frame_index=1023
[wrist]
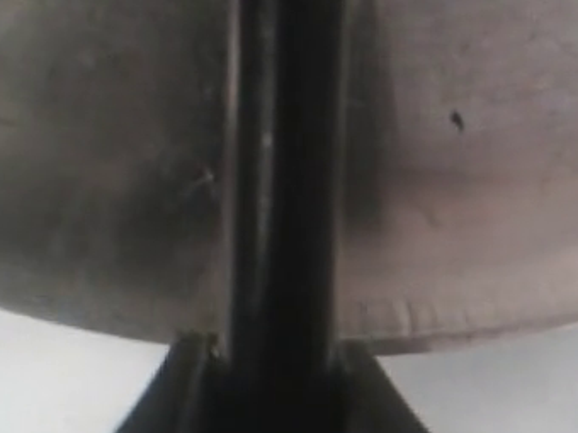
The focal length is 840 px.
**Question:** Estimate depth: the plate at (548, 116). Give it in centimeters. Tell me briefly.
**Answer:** Looks like 13.1 cm.

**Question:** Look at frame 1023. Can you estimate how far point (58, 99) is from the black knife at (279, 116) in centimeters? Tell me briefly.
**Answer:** roughly 4.0 cm

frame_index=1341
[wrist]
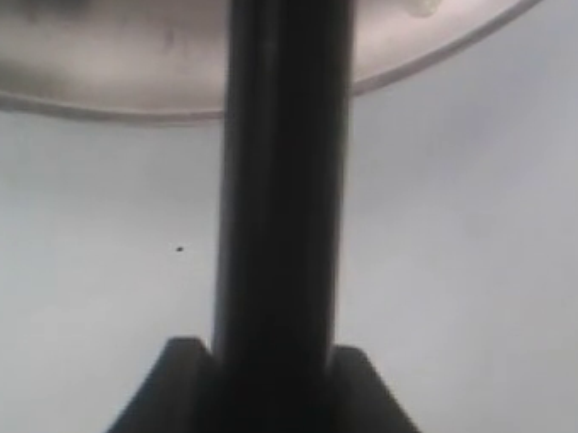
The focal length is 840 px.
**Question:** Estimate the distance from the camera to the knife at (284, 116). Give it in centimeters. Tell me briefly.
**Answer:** Roughly 10.6 cm from the viewpoint.

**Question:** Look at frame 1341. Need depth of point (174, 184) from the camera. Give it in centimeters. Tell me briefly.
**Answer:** Around 19.9 cm.

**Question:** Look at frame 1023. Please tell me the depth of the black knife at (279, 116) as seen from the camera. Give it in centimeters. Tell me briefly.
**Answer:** I'd say 10.8 cm.

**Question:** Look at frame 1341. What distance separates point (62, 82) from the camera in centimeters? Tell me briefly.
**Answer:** I'd estimate 16.9 cm.

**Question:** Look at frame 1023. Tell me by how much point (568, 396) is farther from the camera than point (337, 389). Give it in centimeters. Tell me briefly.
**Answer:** Something like 4.9 cm.

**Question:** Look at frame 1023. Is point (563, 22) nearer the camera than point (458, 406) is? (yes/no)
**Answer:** Yes.

